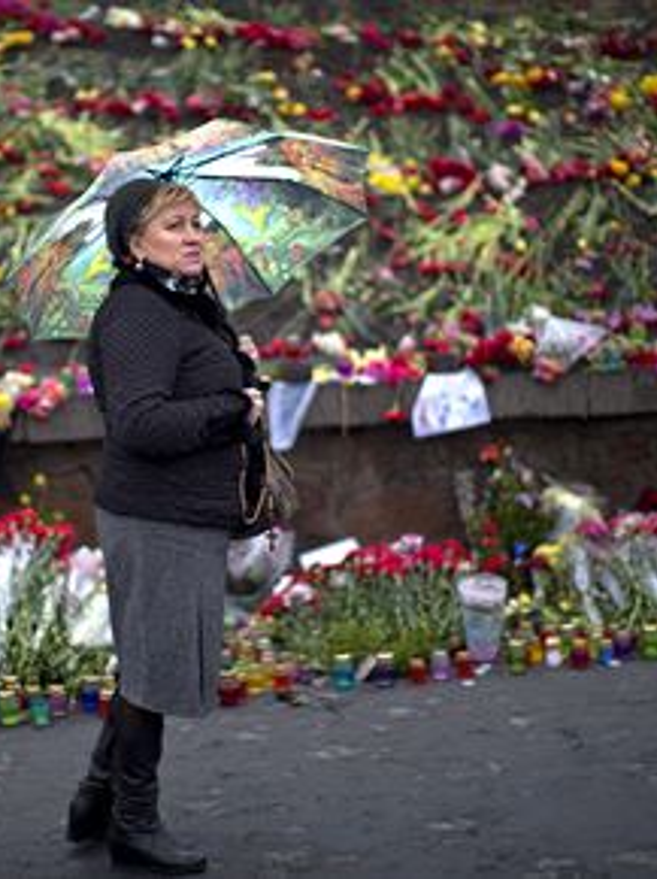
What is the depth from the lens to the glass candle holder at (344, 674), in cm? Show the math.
Edge pixels: (343, 653), (343, 691)
Real span parallel to the image plane ≈ 15.1 cm
Apparent span = 691 − 653 = 38 px
Focal length ≈ 1590 px
Distance = focal length × real span / apparent span = 1590 × 15.1 / 38 = 631.8 cm
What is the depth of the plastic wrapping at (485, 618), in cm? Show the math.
Edge pixels: (481, 572), (481, 663)
Real span parallel to the image plane ≈ 38.2 cm
Apparent span = 663 − 572 = 91 px
Distance = focal length × real span / apparent span = 1590 × 38.2 / 91 = 667.5 cm
